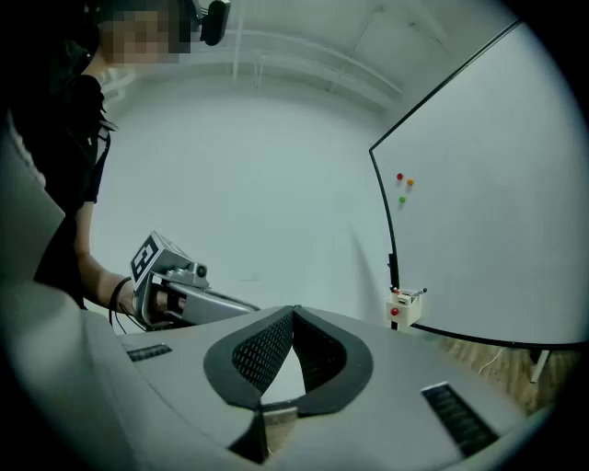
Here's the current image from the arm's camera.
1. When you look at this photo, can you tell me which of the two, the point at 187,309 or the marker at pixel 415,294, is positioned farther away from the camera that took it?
That's the marker at pixel 415,294.
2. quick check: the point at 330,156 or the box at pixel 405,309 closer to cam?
I'd say the box at pixel 405,309.
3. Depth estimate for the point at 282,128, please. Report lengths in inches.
It's 43 in away.
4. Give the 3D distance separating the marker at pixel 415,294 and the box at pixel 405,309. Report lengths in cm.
Around 7 cm.
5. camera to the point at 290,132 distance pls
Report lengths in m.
1.09 m from the camera.
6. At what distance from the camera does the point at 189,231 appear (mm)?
About 738 mm from the camera.
